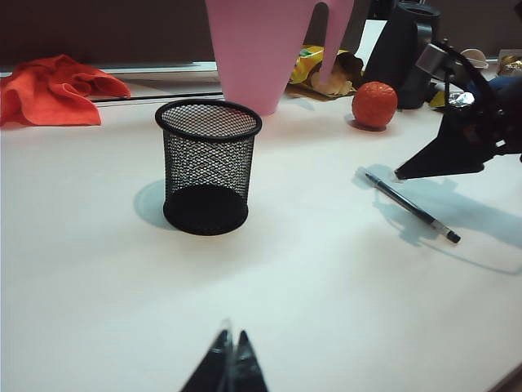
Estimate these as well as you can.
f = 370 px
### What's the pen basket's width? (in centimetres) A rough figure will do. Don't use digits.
seven centimetres

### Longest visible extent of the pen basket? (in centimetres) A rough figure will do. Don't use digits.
thirteen centimetres

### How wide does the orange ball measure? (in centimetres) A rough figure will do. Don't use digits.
seven centimetres

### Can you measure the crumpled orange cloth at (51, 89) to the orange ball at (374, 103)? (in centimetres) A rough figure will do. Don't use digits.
forty-eight centimetres

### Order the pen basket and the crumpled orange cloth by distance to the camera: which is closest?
the pen basket

